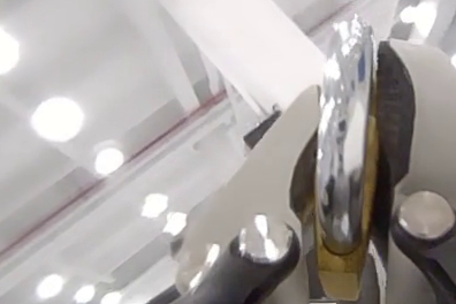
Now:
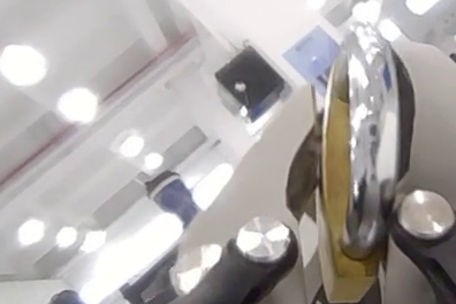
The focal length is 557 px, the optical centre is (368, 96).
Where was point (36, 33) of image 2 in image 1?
[74, 90]
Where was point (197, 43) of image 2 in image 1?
[228, 105]
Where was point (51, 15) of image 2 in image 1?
[90, 73]
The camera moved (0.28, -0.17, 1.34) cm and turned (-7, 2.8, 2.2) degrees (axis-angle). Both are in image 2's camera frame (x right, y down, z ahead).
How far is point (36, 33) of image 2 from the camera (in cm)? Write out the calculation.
Match in image 1: (74, 90)
Lens distortion: too large to triangulate
Depth by eye ~ 512.6 cm
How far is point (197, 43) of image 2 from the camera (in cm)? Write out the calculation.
Match in image 1: (228, 105)
Lens distortion: small
Corrected for the turn = (228, 105) rotated by (7, -2.8, -2.2) degrees = (197, 42)
Disparity in y = 42 - 43 = -1 px, too small to triangulate
Depth by eye ~ 642.7 cm
